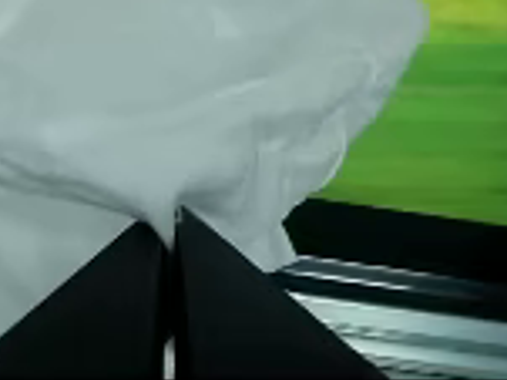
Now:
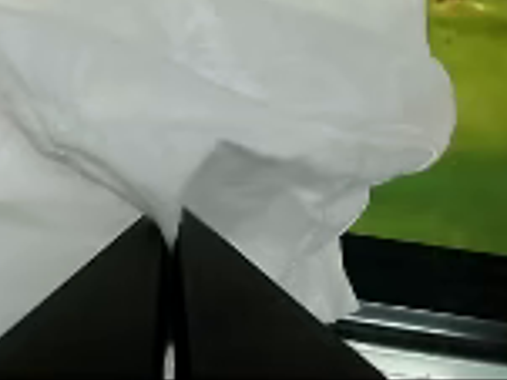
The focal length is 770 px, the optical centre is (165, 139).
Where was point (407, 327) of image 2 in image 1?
[346, 280]
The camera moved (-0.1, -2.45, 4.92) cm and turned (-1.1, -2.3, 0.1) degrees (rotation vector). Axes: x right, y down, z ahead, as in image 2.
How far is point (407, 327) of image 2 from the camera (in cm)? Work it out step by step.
In image 1: (346, 280)
Lens distortion: small
With the camera's turn undone = (346, 280) rotated by (1.1, 2.3, -0.1) degrees = (379, 266)
Shift in y = 266 − 327 = -61 px
Pixels from centre = 266 − 139 = 127 px
Depth = (focal length × move down − pixels from centre × move ahead) / shift = (770 × (-2.45) − 127 × 4.92) / (-61) = (-1886.5 − 624.84) / (-61) = -2511.34 / (-61) = 41.2 cm
